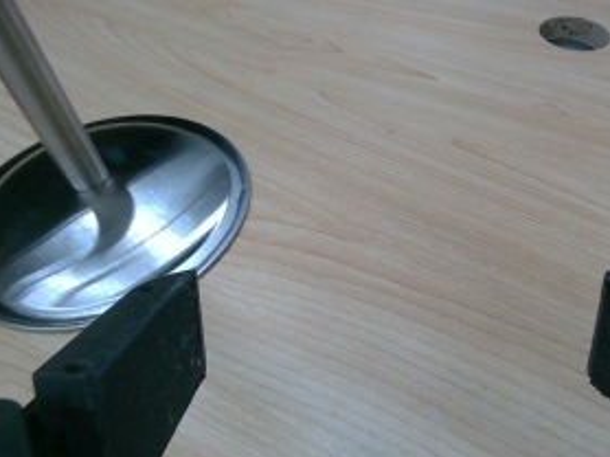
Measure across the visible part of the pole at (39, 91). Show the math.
True span ≈ 1.8 cm
Endpoints: (19, 105), (57, 79)
Apparent span = √((57 − 19)² + (105 − 79)²) = 46 px
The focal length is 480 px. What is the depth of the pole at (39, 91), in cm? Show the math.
Distance from the camera = focal length × true span ÷ apparent span = 480 × 1.8 ÷ 46 = 18.8 cm
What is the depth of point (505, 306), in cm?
20.4
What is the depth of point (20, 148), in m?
0.275
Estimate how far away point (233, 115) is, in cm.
29.0
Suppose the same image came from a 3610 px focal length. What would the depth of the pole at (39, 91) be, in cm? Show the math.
Distance from the camera = focal length × true span ÷ apparent span = 3610 × 1.8 ÷ 46 = 141.3 cm
